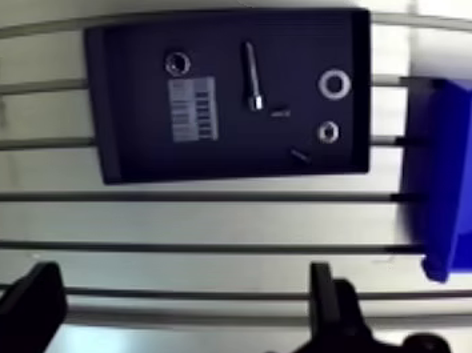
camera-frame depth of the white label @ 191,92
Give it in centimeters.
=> 38.4
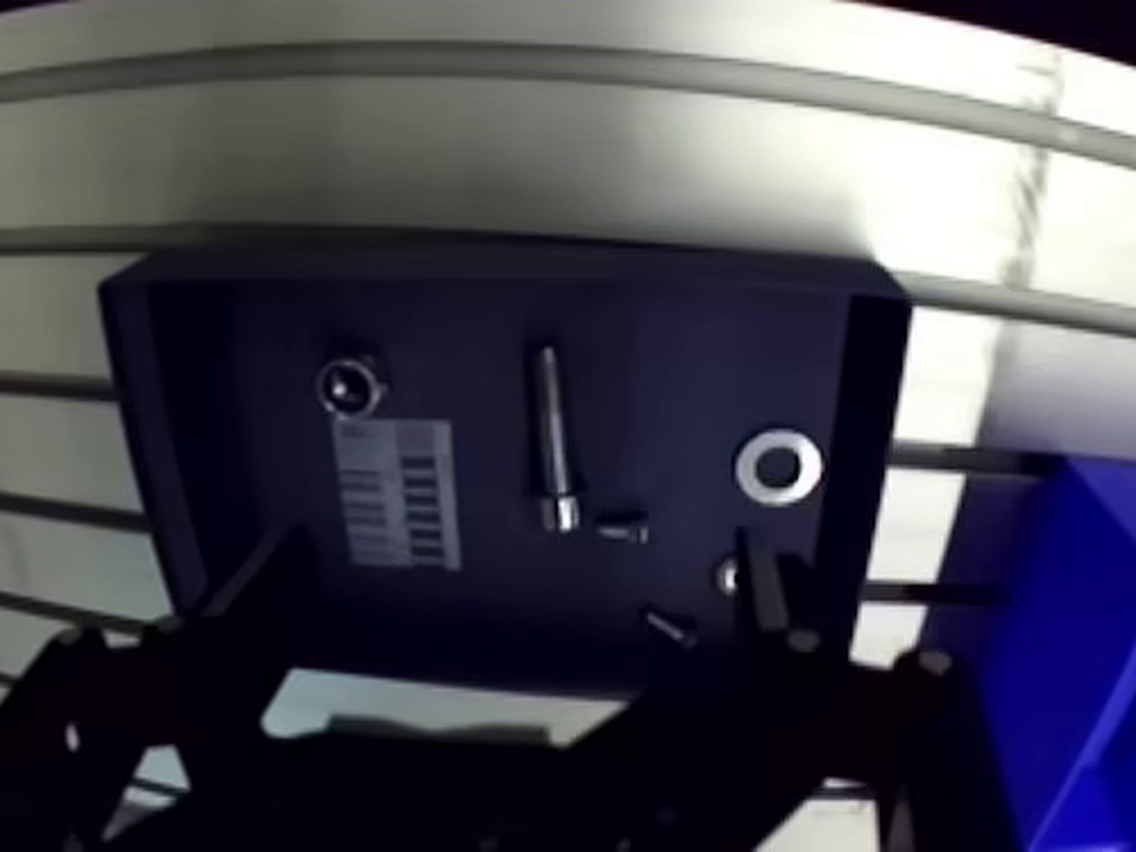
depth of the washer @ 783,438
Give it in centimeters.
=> 23.7
